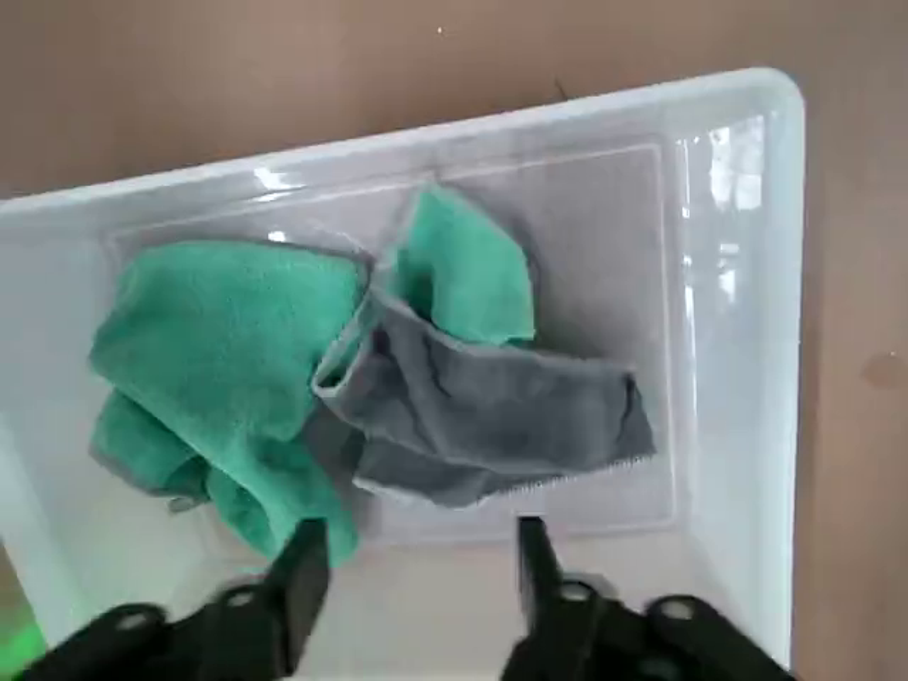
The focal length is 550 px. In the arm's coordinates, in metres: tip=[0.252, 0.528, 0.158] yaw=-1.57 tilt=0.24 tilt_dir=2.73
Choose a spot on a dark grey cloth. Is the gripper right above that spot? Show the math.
Dark grey cloth: pixel (464, 422)
Going straight down, the gripper lands at: (460, 382)
Gap right in the picture ≈ 0.001 m
Gap up in the picture ≈ -0.019 m
Picture right, in the arm's axes = (cos(yaw), sin(yaw)) = (cos(-1.57), sin(-1.57)) = (0.001, -1.000)
Picture up, in the arm's axes = (-sin(yaw), cos(yaw)) = (1.000, 0.001)
Move = gap right × picture right + gap up × picture up = 0.001 × (0.001, -1.000) + (-0.019) × (1.000, 0.001) = (-0.019, -0.001) m
New position = tip + move = (0.252, 0.528) + (-0.019, -0.001) = (0.233, 0.527) m
Length of the move = √((-0.019)² + (-0.001)²) = 0.019 m
Lined up (within 0.02 m)? 0.019 < 0.02, so yes
